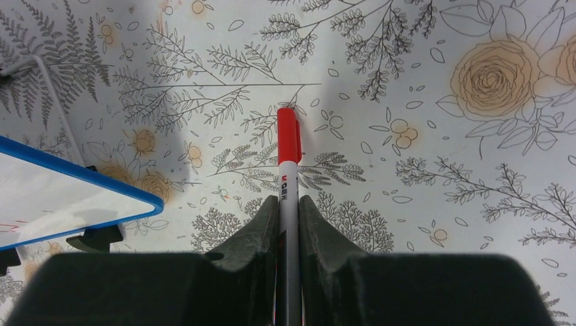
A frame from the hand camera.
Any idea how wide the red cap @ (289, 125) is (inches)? 0.5 in.
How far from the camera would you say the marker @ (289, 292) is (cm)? 9.9 cm.
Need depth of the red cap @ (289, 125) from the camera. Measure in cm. 17.7 cm.
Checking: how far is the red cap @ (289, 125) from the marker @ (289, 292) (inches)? 4.0 in.
